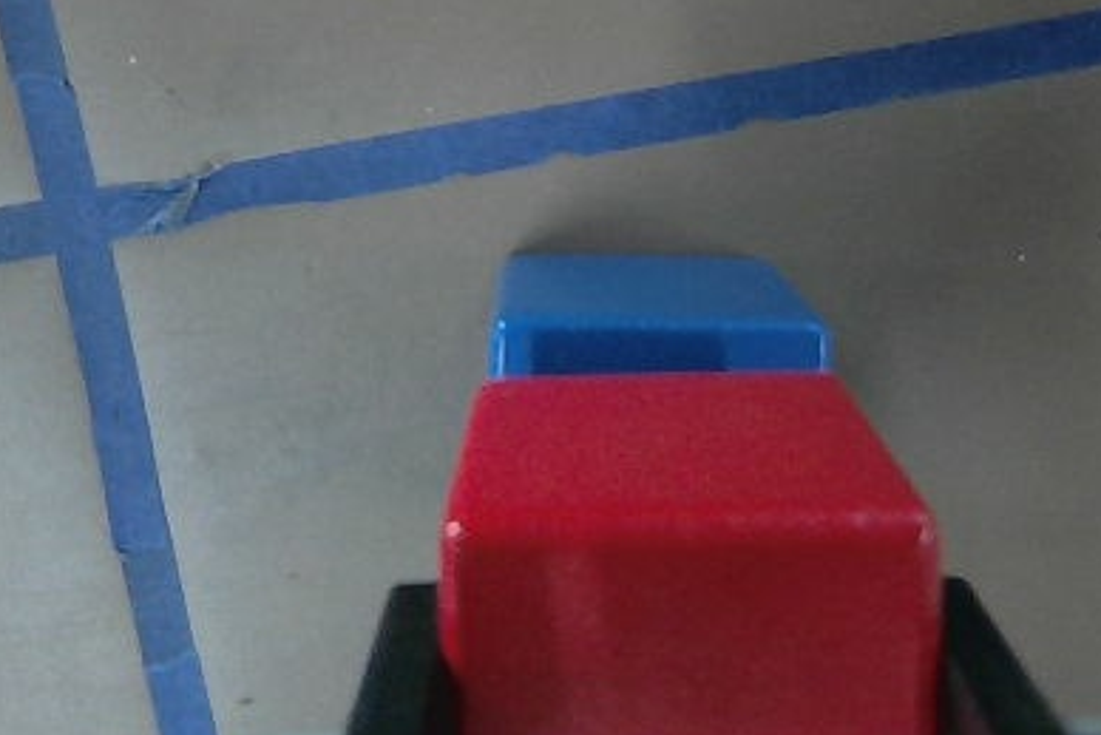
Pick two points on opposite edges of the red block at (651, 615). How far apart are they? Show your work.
True size ≈ 5.0 cm
Endpoints: (441, 615), (937, 615)
Size in the image = 937 - 441 = 496 px
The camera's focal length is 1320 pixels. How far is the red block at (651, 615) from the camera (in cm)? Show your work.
Distance from the camera = focal length × true size / size in the image = 1320 × 5.0 / 496 = 13.3 cm
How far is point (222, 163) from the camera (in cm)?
23.4
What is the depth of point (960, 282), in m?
0.24
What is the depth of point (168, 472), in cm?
24.1
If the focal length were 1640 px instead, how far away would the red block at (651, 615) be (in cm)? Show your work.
Distance from the camera = focal length × true size / size in the image = 1640 × 5.0 / 496 = 16.5 cm
